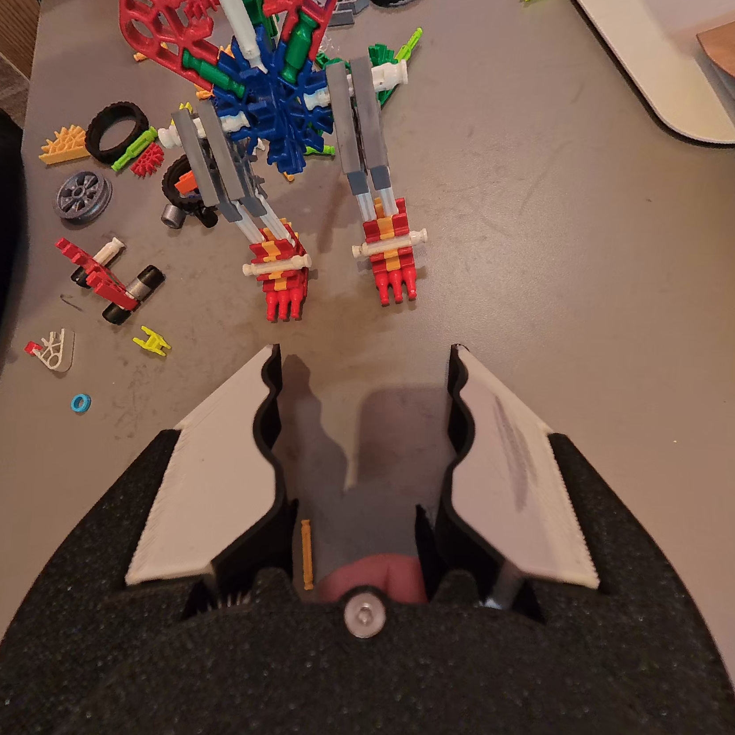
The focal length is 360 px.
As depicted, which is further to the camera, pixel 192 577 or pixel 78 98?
pixel 78 98

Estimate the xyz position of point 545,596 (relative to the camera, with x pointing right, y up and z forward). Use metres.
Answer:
(0.029, -0.037, 0.056)

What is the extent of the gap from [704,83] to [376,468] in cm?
21.9

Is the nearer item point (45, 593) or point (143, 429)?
point (45, 593)

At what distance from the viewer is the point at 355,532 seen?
5.52 inches

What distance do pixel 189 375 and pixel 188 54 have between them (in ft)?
0.41

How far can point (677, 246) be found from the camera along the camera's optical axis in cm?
14.7

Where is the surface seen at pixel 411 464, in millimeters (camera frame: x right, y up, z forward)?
(18, -41, 144)

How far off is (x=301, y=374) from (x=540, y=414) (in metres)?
0.10

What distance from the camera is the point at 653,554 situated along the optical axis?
62 mm

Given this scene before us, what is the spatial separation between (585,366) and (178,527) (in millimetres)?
146

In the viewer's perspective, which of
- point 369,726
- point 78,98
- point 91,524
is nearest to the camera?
point 369,726

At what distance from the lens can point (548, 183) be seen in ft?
0.56

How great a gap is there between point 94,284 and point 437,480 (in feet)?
0.64

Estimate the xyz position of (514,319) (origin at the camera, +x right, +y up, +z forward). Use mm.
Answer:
(63, 20, 153)

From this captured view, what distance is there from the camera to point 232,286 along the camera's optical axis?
0.632ft

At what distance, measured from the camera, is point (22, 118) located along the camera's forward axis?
1.67 meters

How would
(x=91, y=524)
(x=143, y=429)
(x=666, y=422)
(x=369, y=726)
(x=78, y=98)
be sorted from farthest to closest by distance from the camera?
(x=78, y=98)
(x=143, y=429)
(x=666, y=422)
(x=91, y=524)
(x=369, y=726)

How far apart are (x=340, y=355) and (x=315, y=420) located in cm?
3.2

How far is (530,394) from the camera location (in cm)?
14.2

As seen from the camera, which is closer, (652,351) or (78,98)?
(652,351)

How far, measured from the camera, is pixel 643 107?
170 millimetres

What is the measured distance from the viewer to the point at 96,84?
27.7cm
